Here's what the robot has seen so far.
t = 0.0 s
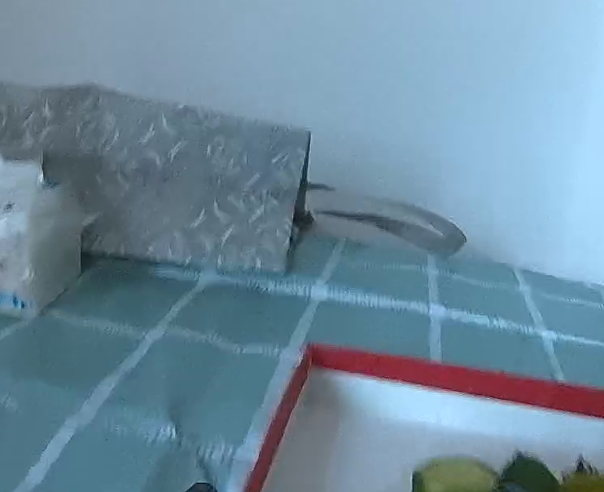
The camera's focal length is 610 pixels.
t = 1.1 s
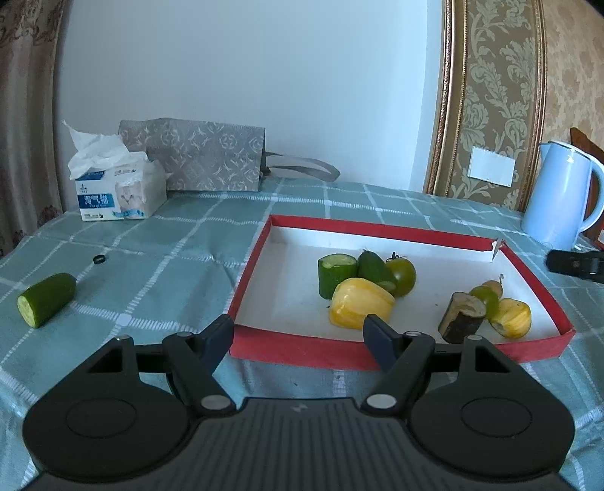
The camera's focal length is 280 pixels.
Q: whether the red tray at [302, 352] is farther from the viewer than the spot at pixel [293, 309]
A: nope
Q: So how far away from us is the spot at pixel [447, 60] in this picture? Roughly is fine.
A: 52 cm
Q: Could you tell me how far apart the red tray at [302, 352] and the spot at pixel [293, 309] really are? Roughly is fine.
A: 7 cm
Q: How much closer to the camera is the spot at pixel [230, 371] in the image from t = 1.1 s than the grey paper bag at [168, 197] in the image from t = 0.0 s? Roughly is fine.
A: 31 cm
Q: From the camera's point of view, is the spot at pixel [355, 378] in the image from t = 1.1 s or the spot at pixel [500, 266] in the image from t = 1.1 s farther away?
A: the spot at pixel [500, 266] in the image from t = 1.1 s
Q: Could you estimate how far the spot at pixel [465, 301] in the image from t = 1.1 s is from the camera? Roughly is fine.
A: 20 cm
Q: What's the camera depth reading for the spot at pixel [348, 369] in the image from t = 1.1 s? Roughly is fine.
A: 18 cm
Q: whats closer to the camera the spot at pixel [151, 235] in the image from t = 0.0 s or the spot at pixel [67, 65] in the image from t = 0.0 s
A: the spot at pixel [151, 235] in the image from t = 0.0 s
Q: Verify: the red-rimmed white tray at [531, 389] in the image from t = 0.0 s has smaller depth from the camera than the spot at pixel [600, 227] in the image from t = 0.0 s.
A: yep
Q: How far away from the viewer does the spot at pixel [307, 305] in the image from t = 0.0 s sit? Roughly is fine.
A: 45 cm
